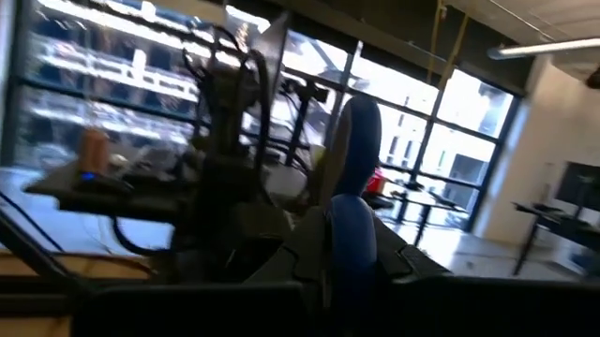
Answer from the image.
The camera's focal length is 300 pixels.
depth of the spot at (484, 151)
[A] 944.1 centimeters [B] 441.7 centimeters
[B] 441.7 centimeters
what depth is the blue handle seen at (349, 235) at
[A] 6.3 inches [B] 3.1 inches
[B] 3.1 inches
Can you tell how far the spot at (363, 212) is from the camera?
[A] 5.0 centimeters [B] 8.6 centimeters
[B] 8.6 centimeters
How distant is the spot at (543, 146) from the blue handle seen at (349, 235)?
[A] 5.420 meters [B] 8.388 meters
[A] 5.420 meters
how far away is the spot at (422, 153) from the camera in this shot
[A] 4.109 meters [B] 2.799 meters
[A] 4.109 meters
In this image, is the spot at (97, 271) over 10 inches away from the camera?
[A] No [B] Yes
[B] Yes
